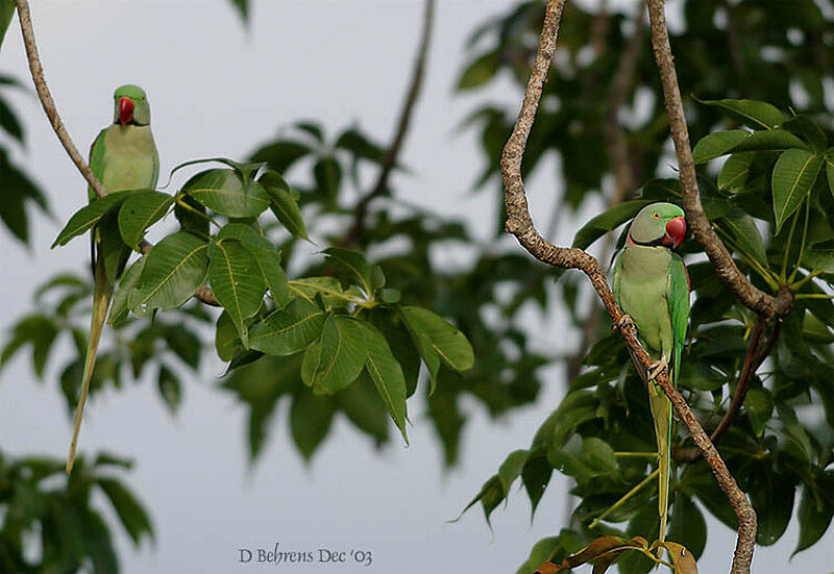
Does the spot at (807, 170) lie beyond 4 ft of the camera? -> yep
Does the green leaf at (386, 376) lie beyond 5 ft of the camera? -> yep
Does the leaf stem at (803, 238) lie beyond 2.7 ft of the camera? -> yep
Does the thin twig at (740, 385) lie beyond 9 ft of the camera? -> nope
